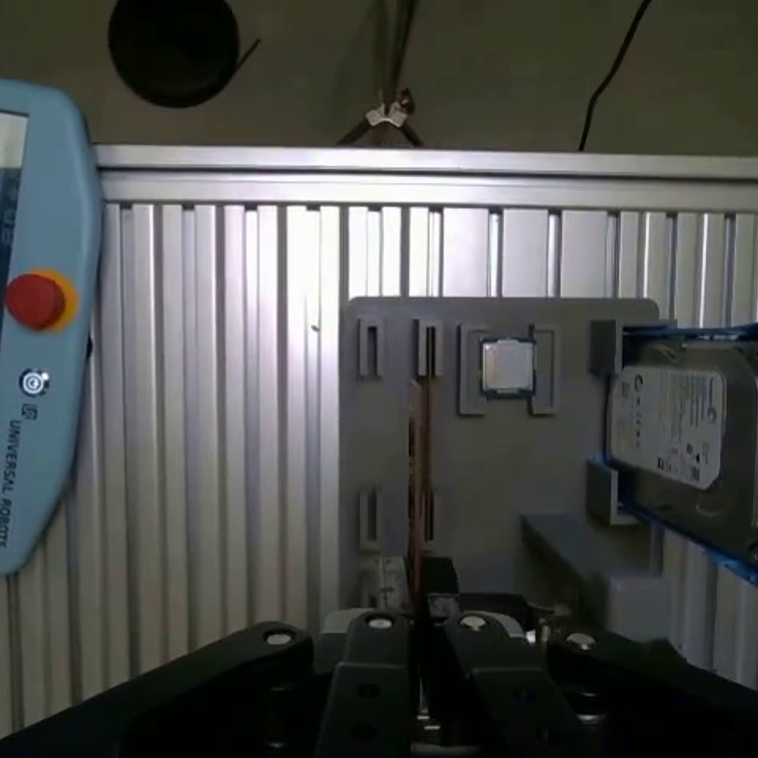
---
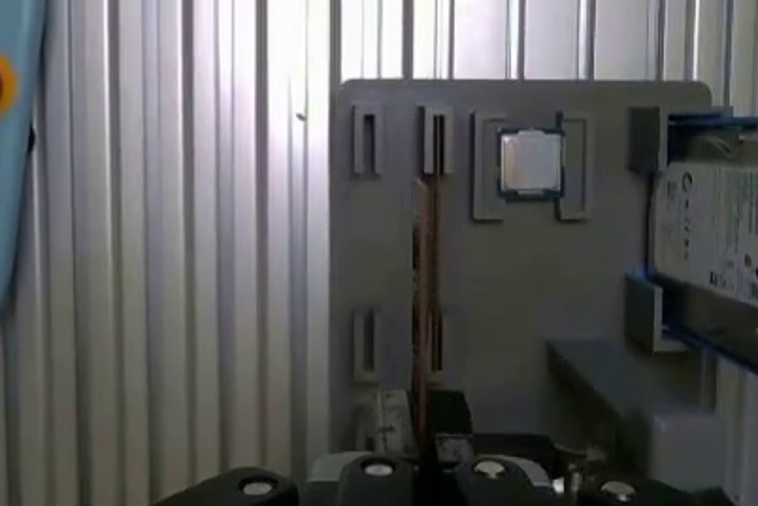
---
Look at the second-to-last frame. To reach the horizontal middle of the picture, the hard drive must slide left.
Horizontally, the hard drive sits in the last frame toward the right.
